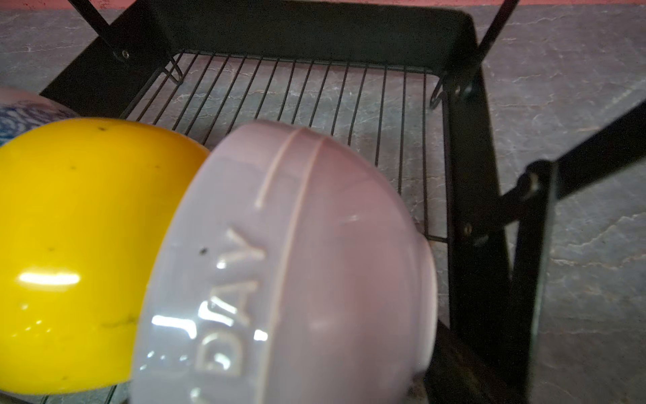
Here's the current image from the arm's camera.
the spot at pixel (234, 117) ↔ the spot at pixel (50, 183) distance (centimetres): 15.9
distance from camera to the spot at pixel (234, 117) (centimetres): 21.3
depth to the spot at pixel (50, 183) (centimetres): 6.8
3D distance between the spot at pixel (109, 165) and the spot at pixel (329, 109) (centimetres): 18.3
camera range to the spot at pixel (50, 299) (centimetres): 6.1
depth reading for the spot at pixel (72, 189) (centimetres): 6.9
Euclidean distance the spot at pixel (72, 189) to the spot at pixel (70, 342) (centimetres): 4.1
